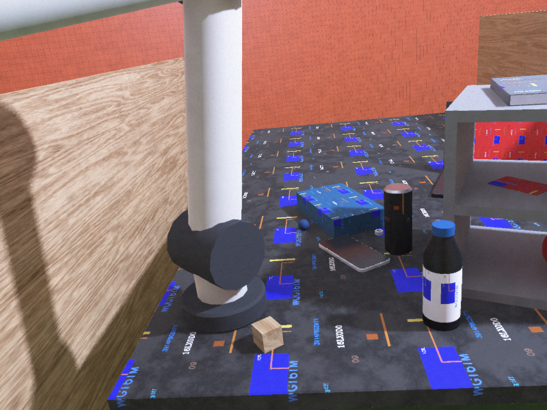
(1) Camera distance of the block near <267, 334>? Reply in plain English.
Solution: Looks like 0.664 metres.
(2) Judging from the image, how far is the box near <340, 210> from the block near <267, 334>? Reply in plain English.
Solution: ~0.448 metres
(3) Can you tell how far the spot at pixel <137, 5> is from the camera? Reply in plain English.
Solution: Approximately 0.570 metres.
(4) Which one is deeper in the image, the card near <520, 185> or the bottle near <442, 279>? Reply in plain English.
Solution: The card, it's more distant.
